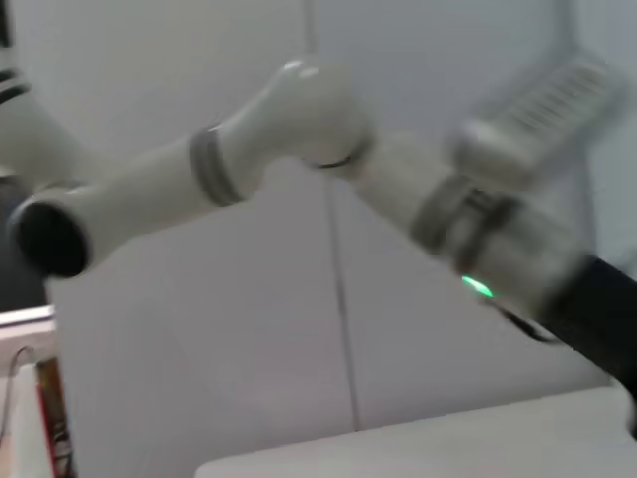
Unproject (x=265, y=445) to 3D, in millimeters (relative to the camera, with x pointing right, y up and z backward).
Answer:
(-84, -286, -846)

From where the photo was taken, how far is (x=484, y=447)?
0.736 meters

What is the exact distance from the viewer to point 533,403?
2.833ft

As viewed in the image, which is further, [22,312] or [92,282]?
[22,312]

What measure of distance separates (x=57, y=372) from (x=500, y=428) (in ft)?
5.309

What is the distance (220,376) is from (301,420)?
0.129 metres

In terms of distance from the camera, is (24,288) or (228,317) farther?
(24,288)

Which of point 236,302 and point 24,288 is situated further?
point 24,288

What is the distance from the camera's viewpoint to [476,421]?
32.23 inches

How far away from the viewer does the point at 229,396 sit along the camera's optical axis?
0.840 metres

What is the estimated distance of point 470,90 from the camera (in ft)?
2.745

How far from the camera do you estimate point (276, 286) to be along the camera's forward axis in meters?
0.837

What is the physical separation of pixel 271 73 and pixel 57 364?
5.017ft

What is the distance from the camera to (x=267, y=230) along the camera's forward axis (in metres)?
0.831

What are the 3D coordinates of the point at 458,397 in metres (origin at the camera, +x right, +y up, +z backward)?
(0.190, -0.224, -0.864)

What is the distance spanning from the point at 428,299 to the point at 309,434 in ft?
0.832

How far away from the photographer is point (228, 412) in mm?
841

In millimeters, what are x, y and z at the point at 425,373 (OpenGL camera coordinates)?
(143, -189, -859)

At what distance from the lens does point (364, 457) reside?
75.4 centimetres

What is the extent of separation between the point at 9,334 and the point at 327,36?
161.32 inches

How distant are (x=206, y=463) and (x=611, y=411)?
53.8 centimetres
